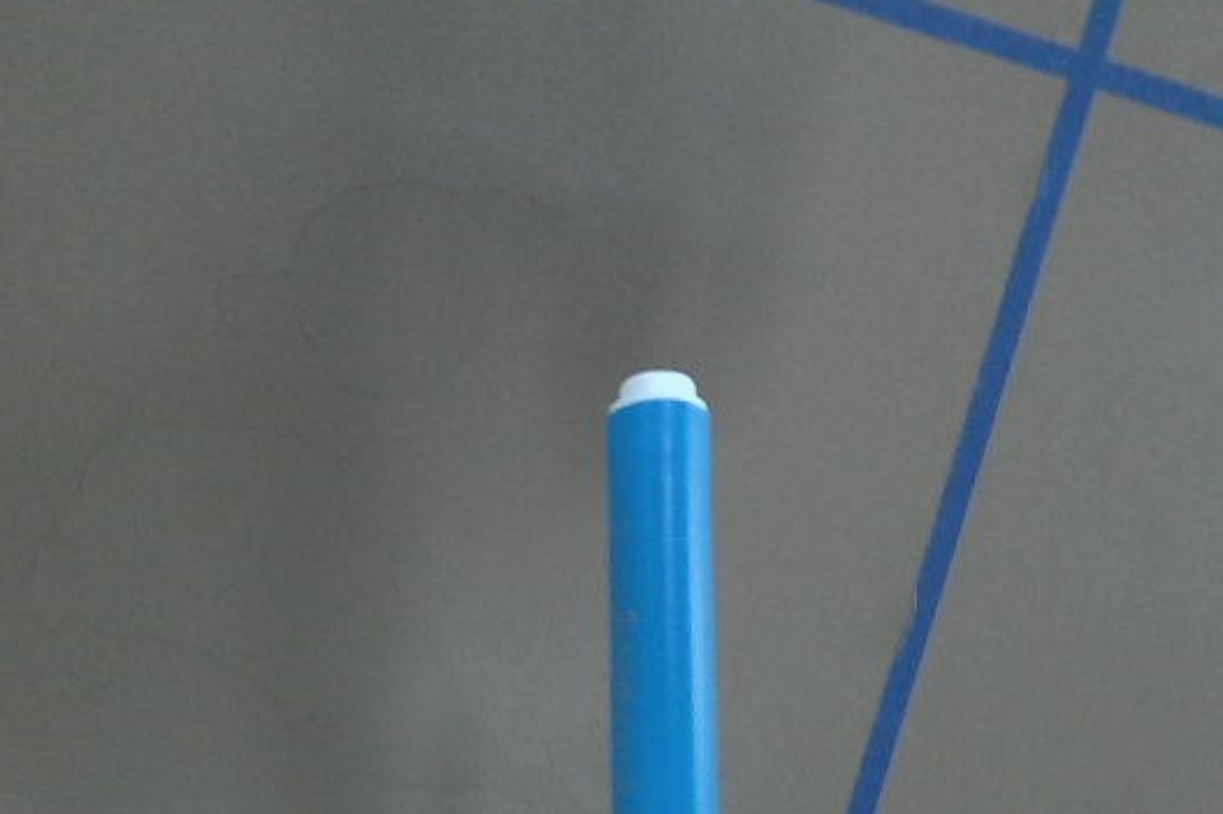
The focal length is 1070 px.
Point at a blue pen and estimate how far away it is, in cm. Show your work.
Position in the image: (664, 736)
Opposite edges: (614, 737), (716, 735)
Apparent span = √((716 - 614)² + (737 - 735)²) = 102 px
Real span ≈ 1.5 cm
Distance from the camera = focal length × real span / apparent span = 1070 × 1.5 / 102 = 15.7 cm
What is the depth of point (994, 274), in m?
0.357
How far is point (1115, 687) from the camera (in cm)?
38.3
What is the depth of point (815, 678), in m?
0.370
